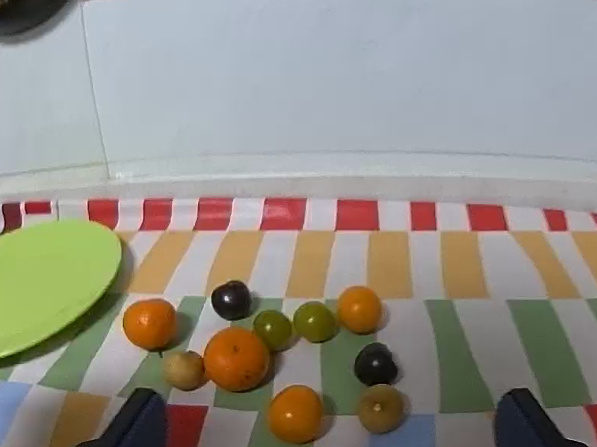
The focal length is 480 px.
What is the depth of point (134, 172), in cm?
49.3
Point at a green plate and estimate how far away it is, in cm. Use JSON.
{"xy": [31, 280], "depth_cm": 39.0}
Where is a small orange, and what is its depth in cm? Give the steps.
Location: (236, 356)
Edge pixels: (212, 336), (260, 384)
Apparent size = √((260 − 212)² + (384 − 336)²) = 68 px
Real size ≈ 4.2 cm
Distance = focal length × real size / apparent size = 480 × 4.2 / 68 = 29.6 cm
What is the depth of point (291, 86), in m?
0.44
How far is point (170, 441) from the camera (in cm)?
25.7
